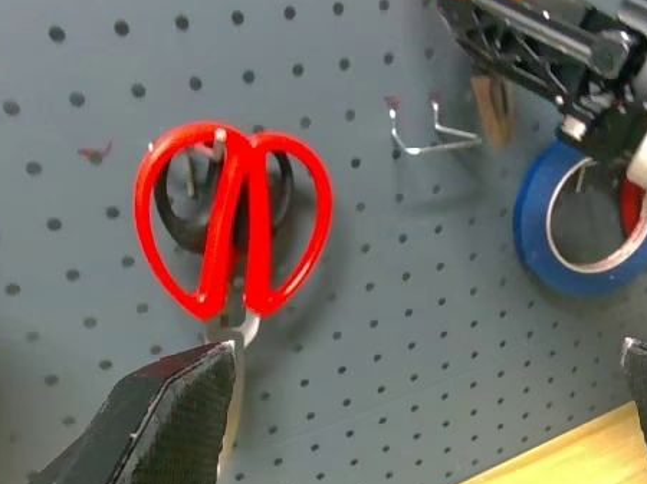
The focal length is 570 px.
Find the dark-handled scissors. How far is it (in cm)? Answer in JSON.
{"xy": [245, 173], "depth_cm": 23.8}
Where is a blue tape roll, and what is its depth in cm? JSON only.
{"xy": [610, 273], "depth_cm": 37.9}
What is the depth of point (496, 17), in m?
0.23
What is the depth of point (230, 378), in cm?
10.1
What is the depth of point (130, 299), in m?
0.27
